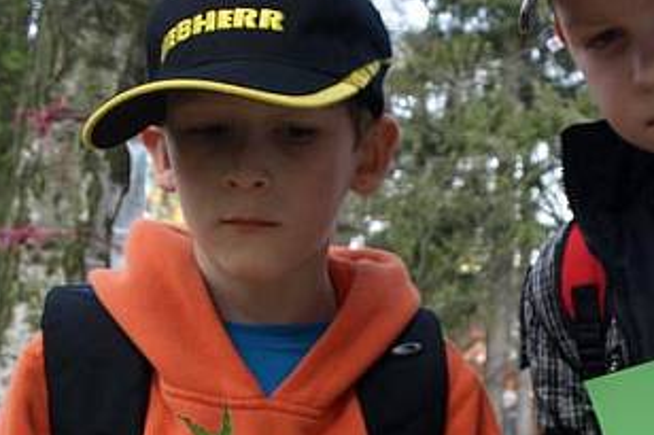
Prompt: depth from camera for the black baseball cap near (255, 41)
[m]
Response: Around 1.52 m.

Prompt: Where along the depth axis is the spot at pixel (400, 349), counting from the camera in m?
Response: Around 1.65 m.

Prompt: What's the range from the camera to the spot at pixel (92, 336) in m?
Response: Around 1.59 m.

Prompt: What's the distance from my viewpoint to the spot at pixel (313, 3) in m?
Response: Around 1.55 m.

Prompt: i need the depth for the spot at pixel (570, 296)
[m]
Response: Around 1.59 m.

